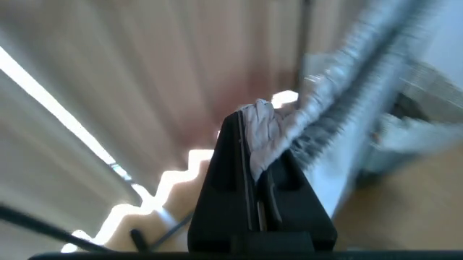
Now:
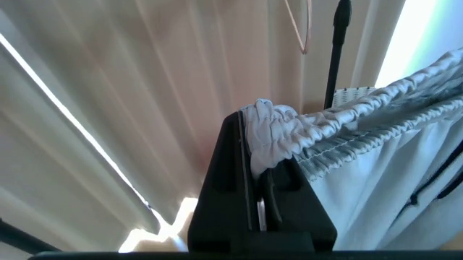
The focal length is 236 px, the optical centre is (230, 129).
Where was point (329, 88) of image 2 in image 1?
[299, 50]
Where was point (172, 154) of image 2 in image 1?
[149, 126]
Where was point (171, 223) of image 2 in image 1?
[153, 194]
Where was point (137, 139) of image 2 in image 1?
[111, 113]
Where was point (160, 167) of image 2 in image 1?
[138, 141]
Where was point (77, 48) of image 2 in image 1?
[31, 13]
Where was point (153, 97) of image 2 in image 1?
[123, 67]
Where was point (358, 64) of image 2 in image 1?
[328, 30]
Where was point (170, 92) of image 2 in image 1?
[141, 62]
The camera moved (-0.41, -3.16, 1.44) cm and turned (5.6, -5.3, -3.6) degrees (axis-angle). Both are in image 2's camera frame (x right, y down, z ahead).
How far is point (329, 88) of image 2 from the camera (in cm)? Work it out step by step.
In image 1: (299, 50)
Lens distortion: small
Without the rotation = (299, 50) rotated by (-5.6, 5.3, 3.6) degrees = (325, 78)
Parallax in y = 78 - 88 = -10 px
Pixels from centre = 78 - 129 = -51 px
Depth = (focal length × move down - pixels from centre × move ahead) / parallax = (236 × (-3.16) - (-51) × 1.44) / (-10) = (-745.76 - (-73.44)) / (-10) = -672.32 / (-10) = 67.2 cm
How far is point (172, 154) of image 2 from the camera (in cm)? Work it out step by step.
In image 1: (149, 126)
Lens distortion: small
Without the rotation = (149, 126) rotated by (-5.6, 5.3, 3.6) degrees = (172, 145)
Parallax in y = 145 - 154 = -9 px, too small to triangulate
Depth by eye ≈ 87.4 cm
